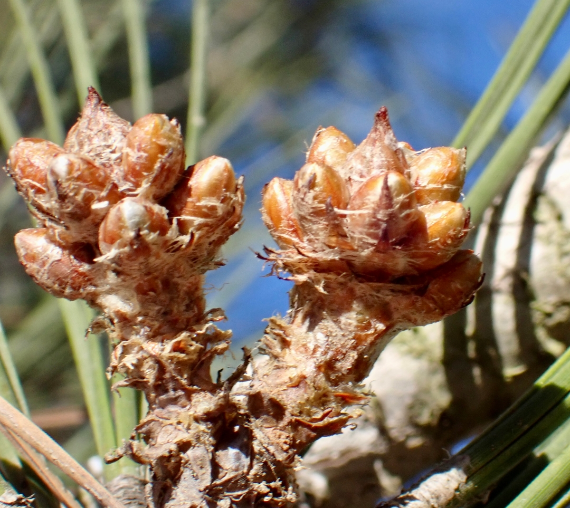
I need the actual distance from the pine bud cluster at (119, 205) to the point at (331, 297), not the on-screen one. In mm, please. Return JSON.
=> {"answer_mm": 16}
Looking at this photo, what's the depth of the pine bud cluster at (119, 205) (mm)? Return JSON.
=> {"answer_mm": 54}
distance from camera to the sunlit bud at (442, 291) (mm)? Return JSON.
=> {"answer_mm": 59}
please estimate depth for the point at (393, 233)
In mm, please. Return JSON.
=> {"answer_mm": 55}
